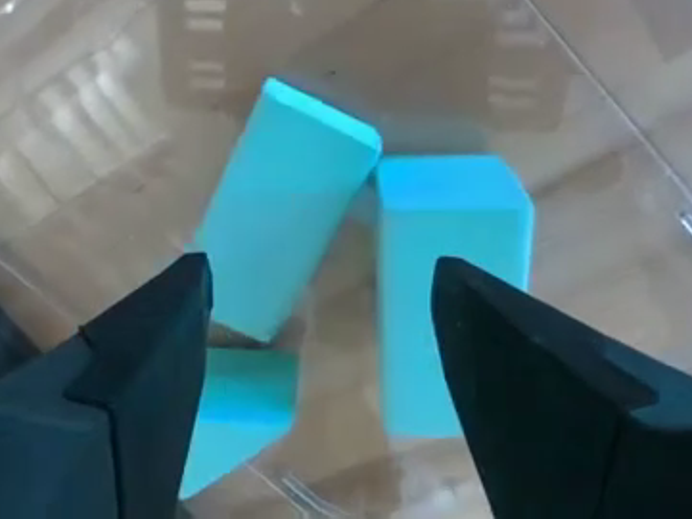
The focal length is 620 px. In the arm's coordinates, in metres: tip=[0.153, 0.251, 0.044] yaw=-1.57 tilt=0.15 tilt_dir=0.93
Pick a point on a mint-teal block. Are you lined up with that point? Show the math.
Mint-teal block: pixel (250, 395)
Where the gripper would land: (329, 219)
Offset right in the image ~ -0.019 m
Offset up in the image ~ -0.049 m
Image right, in the arm's axes = (cos(yaw), sin(yaw)) = (cos(-1.57), sin(-1.57)) = (0.001, -1.000)
Image up, in the arm's axes = (-sin(yaw), cos(yaw)) = (1.000, 0.001)
Move = offset right * image right + offset up * image up = -0.019 * (0.001, -1.000) + (-0.049) * (1.000, 0.001) = (-0.049, 0.019) m
New position = tip + move = (0.153, 0.251) + (-0.049, 0.019) = (0.104, 0.270) m
Distance to move = sqrt((-0.049)**2 + 0.019**2) = 0.053 m
Lined up (within 0.02 m)? 0.053 >= 0.02, so no
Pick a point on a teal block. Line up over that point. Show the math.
Teal block: pixel (305, 156)
Where the gripper would land: (329, 219)
Offset right in the image ~ -0.006 m
Offset up in the image ~ 0.015 m
Image right, in the arm's axes = (cos(yaw), sin(yaw)) = (cos(-1.57), sin(-1.57)) = (0.001, -1.000)
Image up, in the arm's axes = (-sin(yaw), cos(yaw)) = (1.000, 0.001)
Move = offset right * image right + offset up * image up = -0.006 * (0.001, -1.000) + 0.015 * (1.000, 0.001) = (0.015, 0.006) m
New position = tip + move = (0.153, 0.251) + (0.015, 0.006) = (0.168, 0.257) m
Distance to move = sqrt(0.015**2 + 0.006**2) = 0.016 m
Lined up before the move (within 0.02 m)? 0.016 < 0.02, so yes
